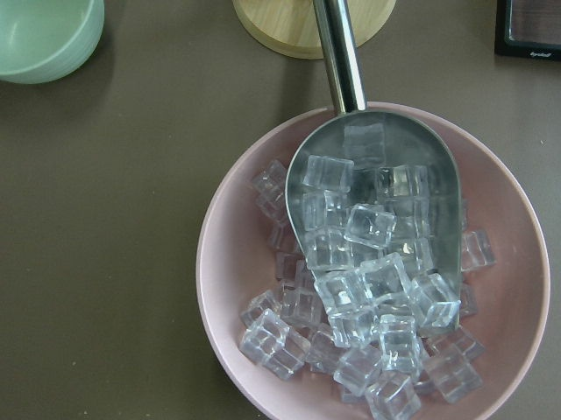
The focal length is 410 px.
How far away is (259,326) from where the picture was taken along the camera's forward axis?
255mm

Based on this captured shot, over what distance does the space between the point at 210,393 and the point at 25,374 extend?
156mm

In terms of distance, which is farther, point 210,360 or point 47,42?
point 47,42

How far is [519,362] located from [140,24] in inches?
15.68

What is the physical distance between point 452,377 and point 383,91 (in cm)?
23.1

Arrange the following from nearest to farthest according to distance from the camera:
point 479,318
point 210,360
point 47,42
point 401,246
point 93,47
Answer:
point 401,246 < point 479,318 < point 210,360 < point 93,47 < point 47,42

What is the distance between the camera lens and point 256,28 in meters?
0.36

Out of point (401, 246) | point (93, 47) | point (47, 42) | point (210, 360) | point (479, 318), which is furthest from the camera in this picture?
point (47, 42)

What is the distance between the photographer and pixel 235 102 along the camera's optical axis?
35.9 cm

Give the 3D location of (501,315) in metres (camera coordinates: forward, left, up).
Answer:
(0.253, -0.138, -0.067)

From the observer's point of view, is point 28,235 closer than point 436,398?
No

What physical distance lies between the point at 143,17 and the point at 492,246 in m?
0.35

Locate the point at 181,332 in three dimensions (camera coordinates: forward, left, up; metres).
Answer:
(0.330, 0.081, -0.102)

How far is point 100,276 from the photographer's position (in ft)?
1.12

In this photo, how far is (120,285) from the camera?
1.116 feet

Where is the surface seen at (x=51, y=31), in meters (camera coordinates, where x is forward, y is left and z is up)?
(0.375, 0.214, 0.165)

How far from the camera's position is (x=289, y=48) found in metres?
0.36

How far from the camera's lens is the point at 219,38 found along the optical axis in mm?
369

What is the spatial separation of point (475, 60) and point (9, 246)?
43.6 cm

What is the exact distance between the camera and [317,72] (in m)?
0.36

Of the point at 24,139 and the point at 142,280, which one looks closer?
the point at 142,280

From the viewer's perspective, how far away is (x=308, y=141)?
0.23 metres
